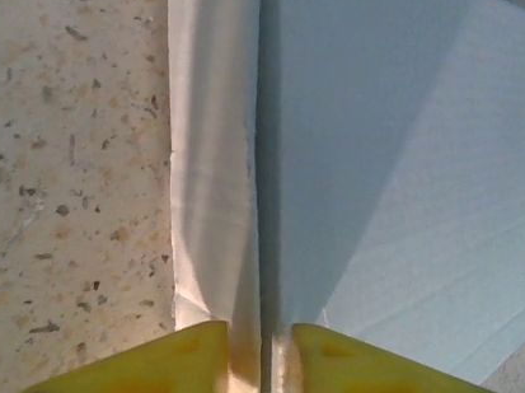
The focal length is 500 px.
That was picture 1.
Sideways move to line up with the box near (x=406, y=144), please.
1.4 inches right
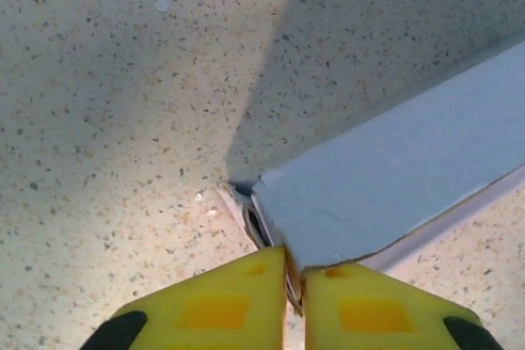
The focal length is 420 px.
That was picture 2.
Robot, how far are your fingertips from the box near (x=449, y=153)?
2.0 inches
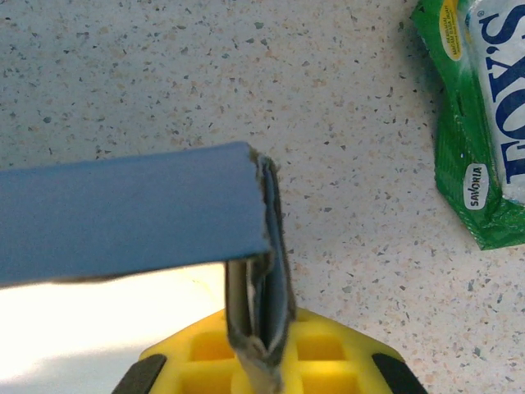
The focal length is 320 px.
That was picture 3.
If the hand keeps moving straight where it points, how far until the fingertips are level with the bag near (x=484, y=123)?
3.1 inches
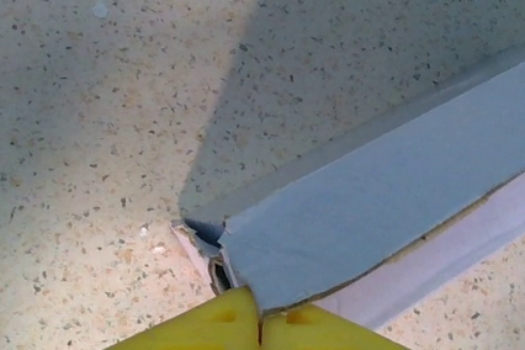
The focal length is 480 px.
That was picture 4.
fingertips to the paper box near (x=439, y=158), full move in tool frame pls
1.6 inches right; 0.8 inches up; 1.1 inches forward
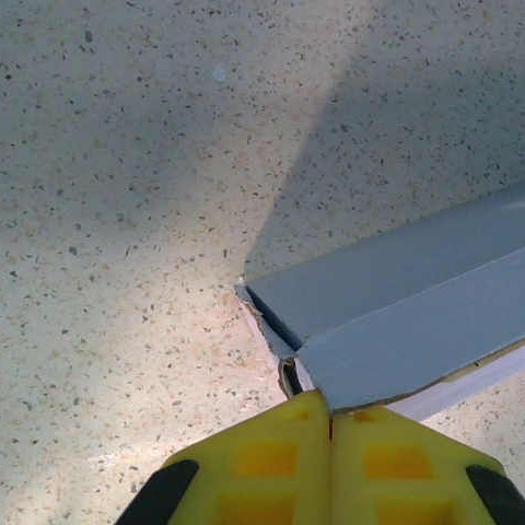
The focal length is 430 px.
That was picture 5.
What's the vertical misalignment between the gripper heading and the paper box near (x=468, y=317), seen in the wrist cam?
0.6 inches up
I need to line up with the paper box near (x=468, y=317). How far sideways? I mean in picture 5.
1.3 inches right
